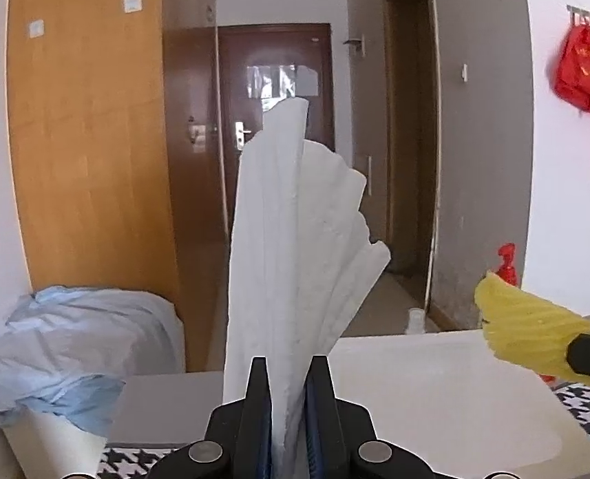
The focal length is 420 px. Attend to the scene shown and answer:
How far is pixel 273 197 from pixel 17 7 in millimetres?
1621

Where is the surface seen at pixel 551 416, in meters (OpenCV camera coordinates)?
(0.157, 0.106, 0.208)

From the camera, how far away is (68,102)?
1.227 m

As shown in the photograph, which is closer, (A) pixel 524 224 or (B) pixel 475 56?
(A) pixel 524 224

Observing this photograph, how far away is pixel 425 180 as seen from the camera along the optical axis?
8.316 feet

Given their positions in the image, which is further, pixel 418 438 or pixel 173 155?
pixel 173 155

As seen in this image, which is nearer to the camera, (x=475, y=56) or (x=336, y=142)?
(x=475, y=56)

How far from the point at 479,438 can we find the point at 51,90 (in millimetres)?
1504

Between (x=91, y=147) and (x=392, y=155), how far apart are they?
2097mm

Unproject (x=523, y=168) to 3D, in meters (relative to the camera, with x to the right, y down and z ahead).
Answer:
(0.861, -0.276, 1.419)

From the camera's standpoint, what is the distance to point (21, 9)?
1106mm

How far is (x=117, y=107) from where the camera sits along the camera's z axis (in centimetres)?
125.7

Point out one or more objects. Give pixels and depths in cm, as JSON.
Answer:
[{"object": "wardrobe", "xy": [98, 90], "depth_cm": 123.4}, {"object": "box", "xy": [457, 400], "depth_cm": 24.1}, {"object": "blue bag", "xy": [71, 358], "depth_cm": 101.3}, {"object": "sleeve", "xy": [524, 323], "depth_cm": 17.6}]

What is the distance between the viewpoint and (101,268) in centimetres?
138.8

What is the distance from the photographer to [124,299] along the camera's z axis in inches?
52.10

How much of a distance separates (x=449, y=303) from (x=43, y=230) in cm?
193.4

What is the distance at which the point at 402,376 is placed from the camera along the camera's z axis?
0.275 meters

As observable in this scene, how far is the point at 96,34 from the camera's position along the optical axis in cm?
118.0
